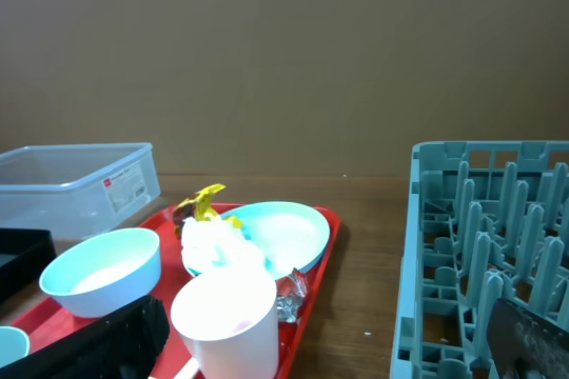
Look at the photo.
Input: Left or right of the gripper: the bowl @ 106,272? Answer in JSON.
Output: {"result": "left"}
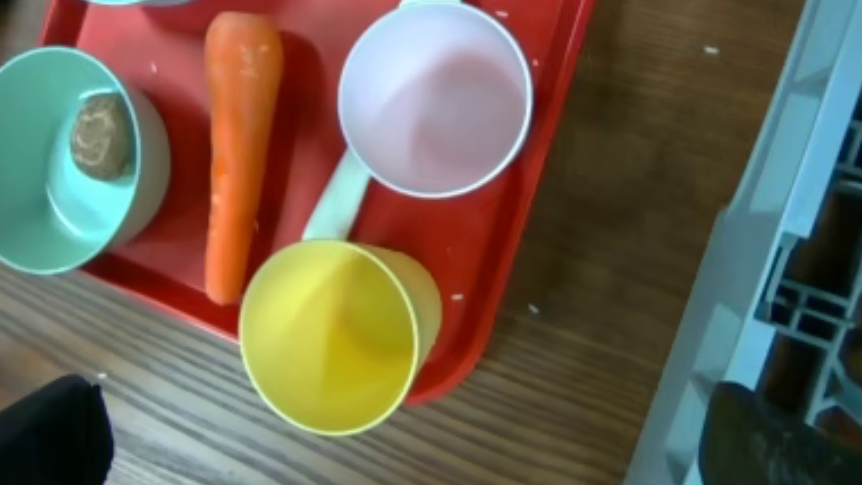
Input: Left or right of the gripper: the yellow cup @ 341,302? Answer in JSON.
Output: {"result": "left"}
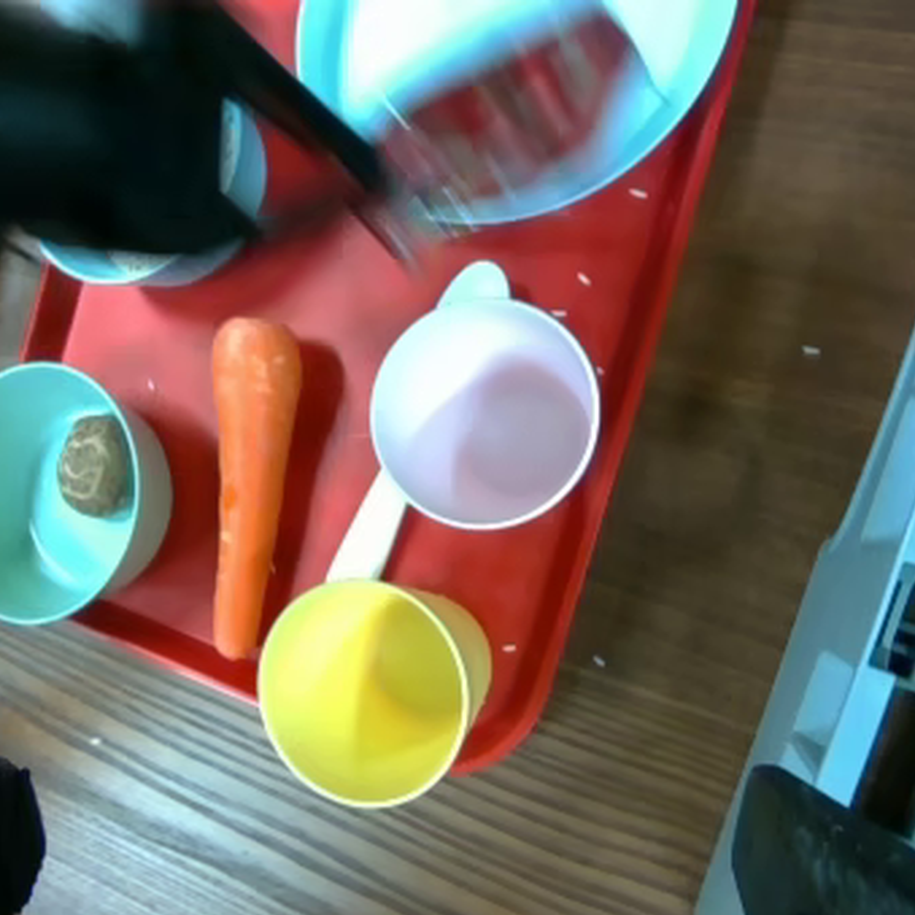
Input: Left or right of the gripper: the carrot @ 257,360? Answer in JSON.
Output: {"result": "left"}
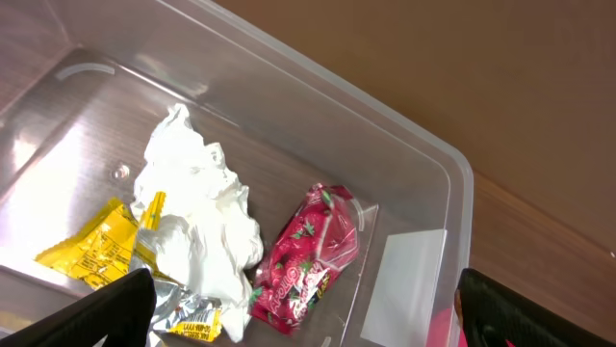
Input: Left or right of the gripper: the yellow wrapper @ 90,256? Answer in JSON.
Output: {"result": "left"}
